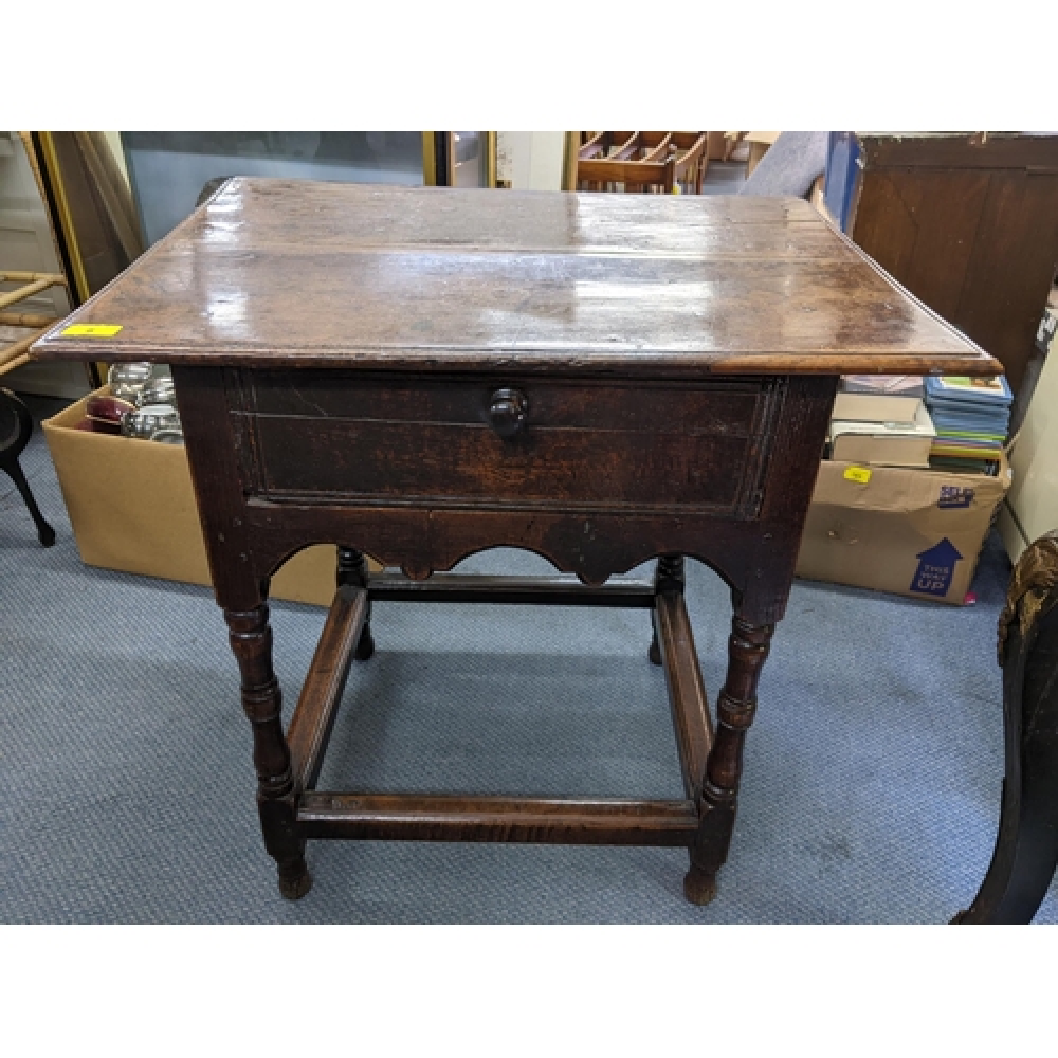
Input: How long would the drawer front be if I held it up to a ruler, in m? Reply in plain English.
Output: That's around 0.5 m.
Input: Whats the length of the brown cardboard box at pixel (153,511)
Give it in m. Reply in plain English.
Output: I make the brown cardboard box at pixel (153,511) about 0.5 m.
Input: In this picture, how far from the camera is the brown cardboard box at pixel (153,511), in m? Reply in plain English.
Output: It's roughly 2.0 m from the lens.
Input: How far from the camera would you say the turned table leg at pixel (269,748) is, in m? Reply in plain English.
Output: Around 1.4 m.
